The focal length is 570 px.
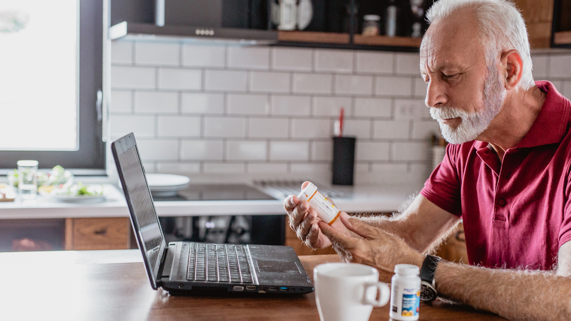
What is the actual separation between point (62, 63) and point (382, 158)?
5.55 ft

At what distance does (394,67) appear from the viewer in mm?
3023

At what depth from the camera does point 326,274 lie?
0.86 meters

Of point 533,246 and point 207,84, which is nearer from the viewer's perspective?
point 533,246

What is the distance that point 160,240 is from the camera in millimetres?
1240

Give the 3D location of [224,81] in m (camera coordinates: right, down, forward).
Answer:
(-0.30, -0.39, 2.81)

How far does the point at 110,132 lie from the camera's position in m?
2.69

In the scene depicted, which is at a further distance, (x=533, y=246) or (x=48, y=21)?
(x=48, y=21)

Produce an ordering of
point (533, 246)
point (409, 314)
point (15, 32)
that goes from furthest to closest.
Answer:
point (15, 32) > point (533, 246) > point (409, 314)

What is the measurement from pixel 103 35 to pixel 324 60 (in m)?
1.09

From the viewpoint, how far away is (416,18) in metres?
2.91

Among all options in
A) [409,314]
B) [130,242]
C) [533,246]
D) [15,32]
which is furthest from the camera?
[15,32]

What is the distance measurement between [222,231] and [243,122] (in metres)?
0.76

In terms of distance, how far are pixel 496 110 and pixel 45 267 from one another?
1083 mm

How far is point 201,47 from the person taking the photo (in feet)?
9.07

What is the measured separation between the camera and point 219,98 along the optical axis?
2.82m

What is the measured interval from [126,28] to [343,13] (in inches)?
45.9

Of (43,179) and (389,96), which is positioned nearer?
(43,179)

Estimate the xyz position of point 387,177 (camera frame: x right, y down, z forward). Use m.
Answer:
(0.55, 0.09, 3.10)

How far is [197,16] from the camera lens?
2488 millimetres

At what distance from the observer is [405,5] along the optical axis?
3.00 meters

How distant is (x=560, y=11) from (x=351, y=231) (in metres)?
1.77

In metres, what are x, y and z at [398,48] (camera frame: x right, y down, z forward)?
(0.54, -0.54, 2.75)
